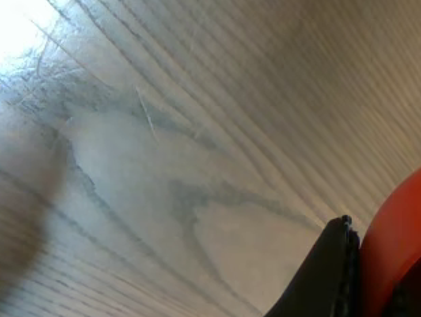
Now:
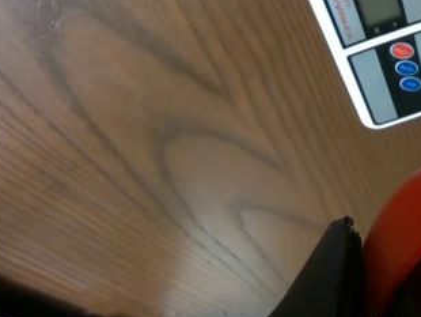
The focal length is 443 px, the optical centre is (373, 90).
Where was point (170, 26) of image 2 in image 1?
hidden
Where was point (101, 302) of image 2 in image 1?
out of view
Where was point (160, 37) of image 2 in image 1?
hidden
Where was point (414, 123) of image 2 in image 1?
out of view
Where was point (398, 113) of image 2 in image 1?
out of view
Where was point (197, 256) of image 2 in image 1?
out of view
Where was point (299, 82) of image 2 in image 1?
out of view
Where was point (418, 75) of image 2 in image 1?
out of view
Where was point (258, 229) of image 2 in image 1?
out of view
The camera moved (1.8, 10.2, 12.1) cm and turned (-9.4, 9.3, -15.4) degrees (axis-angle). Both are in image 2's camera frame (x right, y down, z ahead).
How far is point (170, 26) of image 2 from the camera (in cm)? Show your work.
Same point in image 1: hidden, so can't triangulate
Depth by eye ~ 22.1 cm
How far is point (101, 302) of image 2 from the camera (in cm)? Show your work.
Same point in image 1: out of view, so can't triangulate
Depth by eye ~ 35.8 cm
